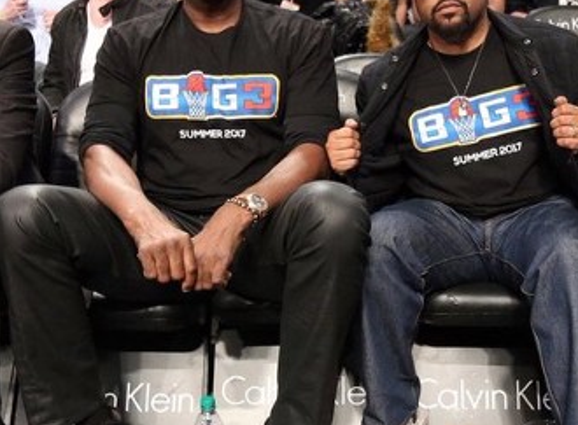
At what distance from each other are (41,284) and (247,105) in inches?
30.1

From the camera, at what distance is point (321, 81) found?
2892 millimetres

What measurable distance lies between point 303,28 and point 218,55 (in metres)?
0.27

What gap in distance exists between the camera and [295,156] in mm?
2746

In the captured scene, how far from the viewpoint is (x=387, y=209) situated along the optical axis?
282cm

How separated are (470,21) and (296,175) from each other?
0.70m

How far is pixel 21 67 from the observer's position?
2.92 metres

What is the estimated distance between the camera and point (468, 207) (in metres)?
2.84

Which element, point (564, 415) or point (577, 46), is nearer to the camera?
point (564, 415)

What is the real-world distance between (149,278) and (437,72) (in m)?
1.04

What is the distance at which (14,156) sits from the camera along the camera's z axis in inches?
111

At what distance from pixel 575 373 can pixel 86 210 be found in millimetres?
1321

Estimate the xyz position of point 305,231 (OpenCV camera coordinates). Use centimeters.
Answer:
(4, 5, 253)

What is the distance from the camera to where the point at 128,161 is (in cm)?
290

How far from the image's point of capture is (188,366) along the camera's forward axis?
299 cm

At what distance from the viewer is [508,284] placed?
269 cm

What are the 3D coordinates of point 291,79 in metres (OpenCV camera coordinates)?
(0.01, -0.39, 2.88)

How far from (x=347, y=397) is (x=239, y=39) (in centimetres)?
111

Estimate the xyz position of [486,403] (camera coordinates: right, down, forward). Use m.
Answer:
(0.57, 0.55, 2.84)

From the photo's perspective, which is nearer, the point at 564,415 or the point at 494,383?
the point at 564,415
